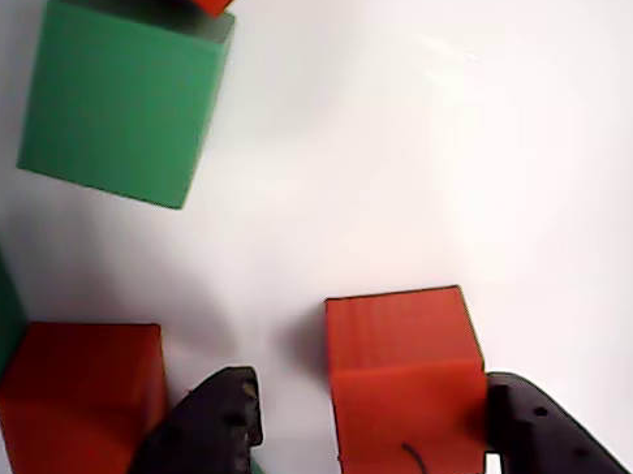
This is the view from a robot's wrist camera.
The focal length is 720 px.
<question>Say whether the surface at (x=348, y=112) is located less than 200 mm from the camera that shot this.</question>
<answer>yes</answer>
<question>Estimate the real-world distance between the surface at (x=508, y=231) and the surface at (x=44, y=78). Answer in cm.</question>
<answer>around 6.9 cm</answer>
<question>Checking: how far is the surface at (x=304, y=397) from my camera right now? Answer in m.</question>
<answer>around 0.116 m</answer>
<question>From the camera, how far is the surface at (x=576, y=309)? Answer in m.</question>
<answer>around 0.109 m</answer>
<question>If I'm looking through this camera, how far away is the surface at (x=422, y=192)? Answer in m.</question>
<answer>around 0.101 m</answer>
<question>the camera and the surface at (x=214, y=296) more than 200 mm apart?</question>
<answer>no</answer>
